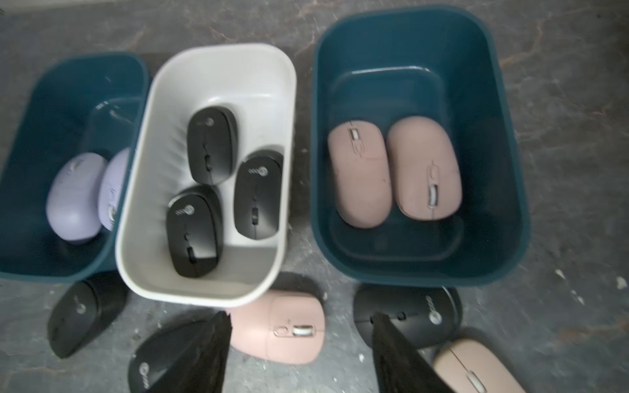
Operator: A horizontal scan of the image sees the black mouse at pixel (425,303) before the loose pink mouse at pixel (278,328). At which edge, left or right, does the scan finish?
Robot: left
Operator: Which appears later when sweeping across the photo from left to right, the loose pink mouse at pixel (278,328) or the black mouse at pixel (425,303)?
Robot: the black mouse
